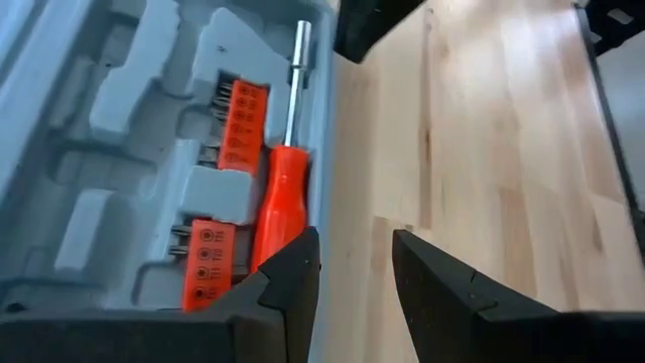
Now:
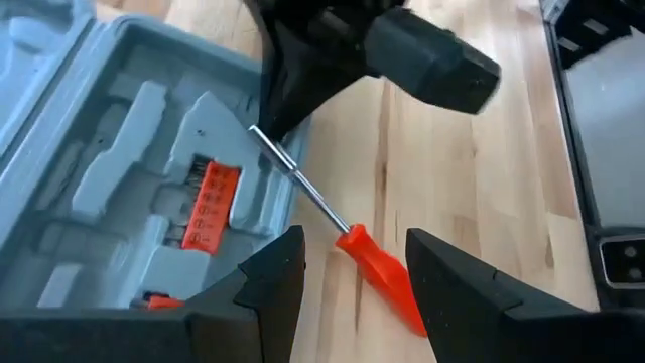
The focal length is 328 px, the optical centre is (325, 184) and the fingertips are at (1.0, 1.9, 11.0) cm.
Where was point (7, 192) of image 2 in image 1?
[13, 106]
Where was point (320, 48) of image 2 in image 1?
out of view
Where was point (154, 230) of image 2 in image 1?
[183, 156]
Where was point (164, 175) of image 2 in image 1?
[187, 96]
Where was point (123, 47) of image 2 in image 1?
out of view
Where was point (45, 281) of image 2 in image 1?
[70, 211]
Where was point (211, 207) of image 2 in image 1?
[243, 125]
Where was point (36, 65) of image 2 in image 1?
out of view
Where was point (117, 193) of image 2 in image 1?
[139, 111]
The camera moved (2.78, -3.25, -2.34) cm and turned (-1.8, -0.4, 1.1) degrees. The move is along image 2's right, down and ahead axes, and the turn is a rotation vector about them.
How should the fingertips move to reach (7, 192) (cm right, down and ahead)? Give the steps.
In image 1: (13, 106)
Lens distortion: small
Corrected for the turn = (13, 106) rotated by (1.8, 0.4, -1.1) degrees = (13, 102)
Disparity in y = 102 - 192 = -90 px
Pixels from centre = 102 - 184 = -82 px
Depth = (focal length × move down - pixels from centre × move ahead) / disparity = (328 × (-3.25) - (-82) × (-2.34)) / (-90) = (-1066 - 191.88) / (-90) = -1257.88 / (-90) = 14.0 cm
Right of the camera ≈ -13.8 cm
Down from the camera ≈ 0.3 cm
Offset = (right, down, depth) - fingertips = (-13.8, 0.3, 14.0) - (1.0, 1.9, 11.0) = (-14.8, -1.6, 3.0) cm
If I closed now, would that point be between the fingertips? no
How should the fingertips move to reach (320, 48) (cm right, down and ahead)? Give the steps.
In image 1: out of view, so can't triangulate
Depth by eye ≈ 15.9 cm
Right of the camera = (x - centre x) × depth / focal length = (320 - 325) × 15.9 / 328 = -0.2 cm
Down from the camera = (y - centre y) × depth / focal length = (48 - 184) × 15.9 / 328 = -6.6 cm
Offset = (right, down, depth) - fingertips = (-0.2, -6.6, 15.9) - (1.0, 1.9, 11.0) = (-1.2, -8.5, 4.9) cm
If I closed now, would that point be between the fingertips? no
